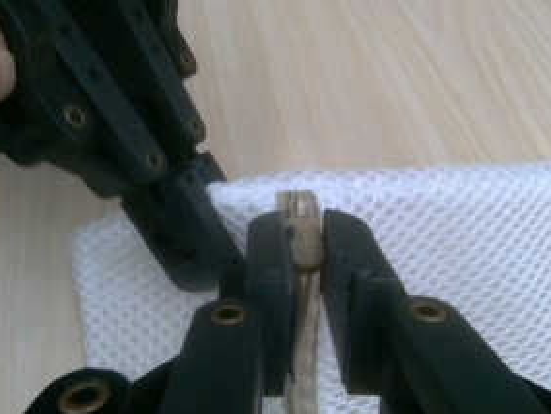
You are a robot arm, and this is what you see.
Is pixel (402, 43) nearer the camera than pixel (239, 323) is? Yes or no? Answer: No.
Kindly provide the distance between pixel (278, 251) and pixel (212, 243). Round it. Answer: 5 cm.
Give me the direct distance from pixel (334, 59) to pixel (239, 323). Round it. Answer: 19 cm.
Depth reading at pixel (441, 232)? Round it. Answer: 15 cm.
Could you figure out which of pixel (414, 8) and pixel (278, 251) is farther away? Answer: Pixel (414, 8).
